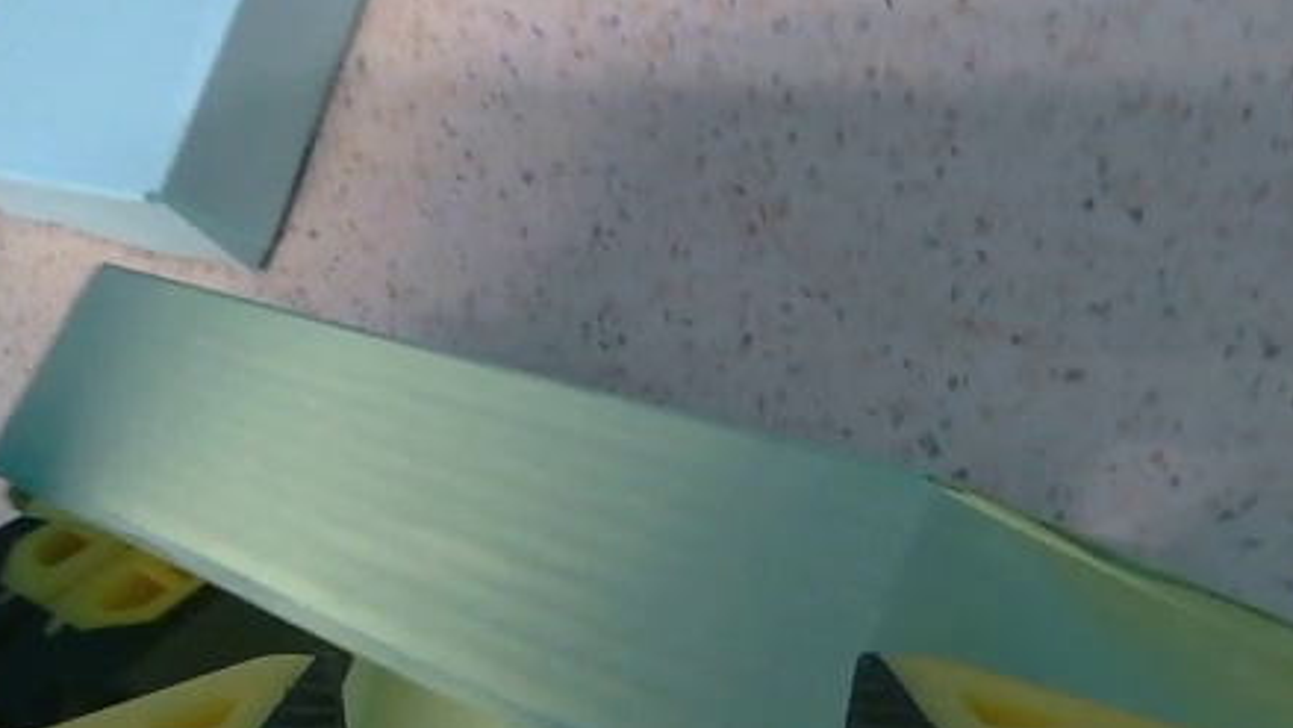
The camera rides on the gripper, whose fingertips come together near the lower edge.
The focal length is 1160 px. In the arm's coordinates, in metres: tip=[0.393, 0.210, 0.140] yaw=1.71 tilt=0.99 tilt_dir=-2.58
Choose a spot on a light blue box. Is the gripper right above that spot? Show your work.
Light blue box: pixel (145, 60)
Where the gripper would land: (701, 723)
Offset right in the picture ≈ -0.197 m
Offset up in the picture ≈ 0.181 m
Picture right, in the arm's axes = (cos(yaw), sin(yaw)) = (cos(1.71), sin(1.71)) = (-0.139, 0.990)
Picture up, in the arm's axes = (-sin(yaw), cos(yaw)) = (-0.990, -0.139)
Move = offset right × picture right + offset up × picture up = -0.197 × (-0.139, 0.990) + 0.181 × (-0.990, -0.139) = (-0.152, -0.220) m
Goal = tip + move = (0.393, 0.210) + (-0.152, -0.220) = (0.241, -0.010) m
Distance to move = √((-0.152)² + (-0.220)²) = 0.267 m
Lined up (within 0.02 m)? 0.267 ≥ 0.02, so no
